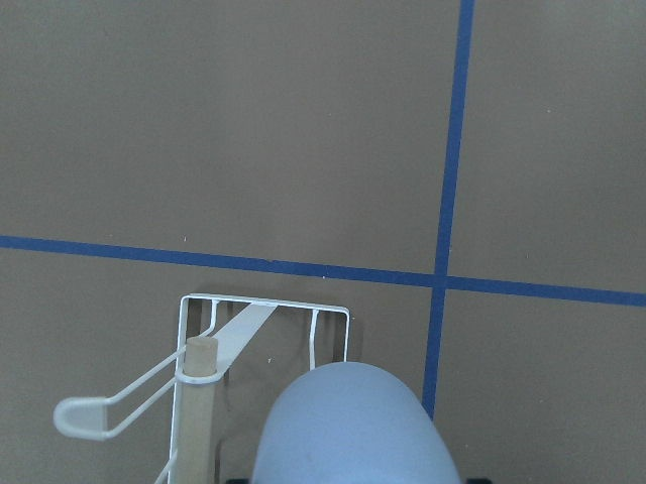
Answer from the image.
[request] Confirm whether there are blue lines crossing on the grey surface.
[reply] Yes, blue lines cross there.
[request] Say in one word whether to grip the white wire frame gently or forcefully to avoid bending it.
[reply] Gently
[request] What's the z-distance of the point at x=71, y=34 from the camera? Reply in plain English.
[reply] About 37.5 cm.
[request] depth of the spot @ x=353, y=429
Reply in plain English.
[reply] Somewhere near 14.0 cm.
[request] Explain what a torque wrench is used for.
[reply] A torque wrench is used to tighten a bolt or nut to a specific torque.
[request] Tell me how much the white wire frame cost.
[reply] I can't tell the price of the white wire frame from a photo.
[request] Which sits in front relative to the camera, the point at x=619, y=412 or the wooden rod @ x=198, y=387? Reply in plain English.
[reply] The wooden rod @ x=198, y=387 is the nearer one.
